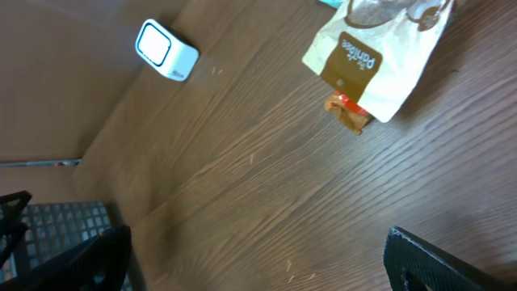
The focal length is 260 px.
The longest visible dimension of the white box scanner is 14.2 centimeters.
